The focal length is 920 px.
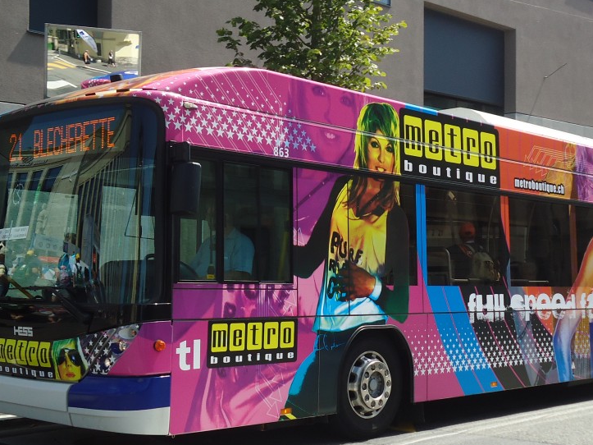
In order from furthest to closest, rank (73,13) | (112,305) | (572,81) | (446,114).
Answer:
(572,81) → (73,13) → (446,114) → (112,305)

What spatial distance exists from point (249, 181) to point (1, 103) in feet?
26.2

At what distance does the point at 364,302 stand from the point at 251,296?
52.9 inches

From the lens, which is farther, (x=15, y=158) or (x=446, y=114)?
(x=446, y=114)

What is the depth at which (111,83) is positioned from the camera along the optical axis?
740cm

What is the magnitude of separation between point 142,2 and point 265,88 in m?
8.65

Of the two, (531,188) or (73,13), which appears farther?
(73,13)

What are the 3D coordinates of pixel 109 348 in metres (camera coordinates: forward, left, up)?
(6.45, 1.29, -0.87)

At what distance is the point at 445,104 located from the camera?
71.6ft

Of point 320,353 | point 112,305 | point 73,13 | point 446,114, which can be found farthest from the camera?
point 73,13

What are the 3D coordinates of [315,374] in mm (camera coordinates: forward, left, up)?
(7580, -156, -1247)

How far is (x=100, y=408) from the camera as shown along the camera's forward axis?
6.37 metres

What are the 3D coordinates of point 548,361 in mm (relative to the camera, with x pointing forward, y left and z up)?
(10237, -2825, -1561)

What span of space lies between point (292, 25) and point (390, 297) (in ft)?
15.9

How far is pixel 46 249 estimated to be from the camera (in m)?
6.94

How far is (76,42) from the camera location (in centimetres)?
1298

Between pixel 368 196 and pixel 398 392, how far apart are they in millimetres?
1829

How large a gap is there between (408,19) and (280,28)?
29.2ft

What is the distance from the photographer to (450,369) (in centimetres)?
892

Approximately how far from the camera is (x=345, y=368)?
7.89 metres

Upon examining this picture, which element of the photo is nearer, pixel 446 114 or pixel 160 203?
pixel 160 203

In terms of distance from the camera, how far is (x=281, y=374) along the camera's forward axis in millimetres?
7304

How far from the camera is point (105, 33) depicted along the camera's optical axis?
13.0 meters
